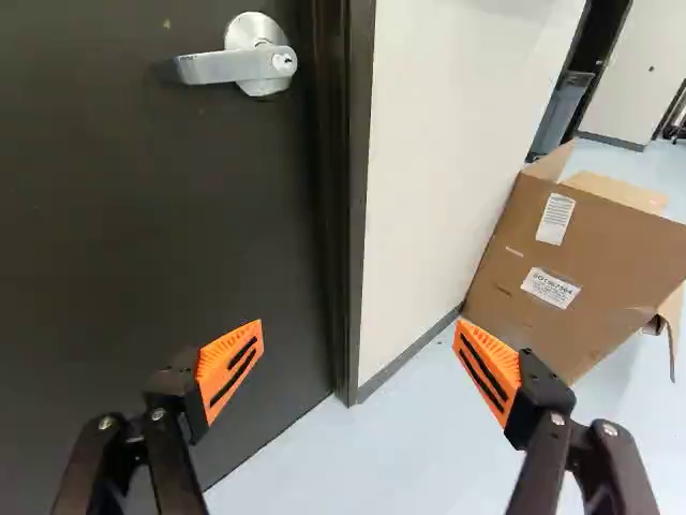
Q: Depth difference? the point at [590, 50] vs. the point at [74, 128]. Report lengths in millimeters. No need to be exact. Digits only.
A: 2727
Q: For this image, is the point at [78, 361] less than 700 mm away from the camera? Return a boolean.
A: True
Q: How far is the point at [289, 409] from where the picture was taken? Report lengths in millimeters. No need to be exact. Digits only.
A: 770
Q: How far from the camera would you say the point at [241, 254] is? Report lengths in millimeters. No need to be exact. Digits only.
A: 417
